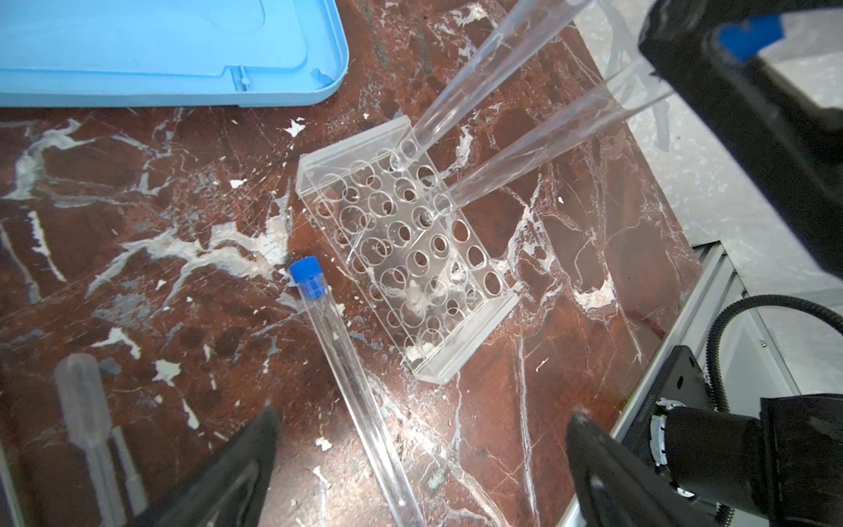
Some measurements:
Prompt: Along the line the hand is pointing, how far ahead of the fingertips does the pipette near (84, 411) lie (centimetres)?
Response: 2.1 cm

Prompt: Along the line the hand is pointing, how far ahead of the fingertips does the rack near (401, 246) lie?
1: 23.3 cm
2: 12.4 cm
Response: 2

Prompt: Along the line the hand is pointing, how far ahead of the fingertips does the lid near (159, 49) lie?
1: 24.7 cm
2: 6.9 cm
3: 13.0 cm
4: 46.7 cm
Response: 3

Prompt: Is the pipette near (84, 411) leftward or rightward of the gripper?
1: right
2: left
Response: 2

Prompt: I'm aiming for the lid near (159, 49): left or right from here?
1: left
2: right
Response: 1

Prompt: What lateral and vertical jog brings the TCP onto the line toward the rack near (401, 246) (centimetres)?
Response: Left by 1.1 cm, up by 0.6 cm

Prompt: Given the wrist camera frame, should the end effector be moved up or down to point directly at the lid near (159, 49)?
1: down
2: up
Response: 2

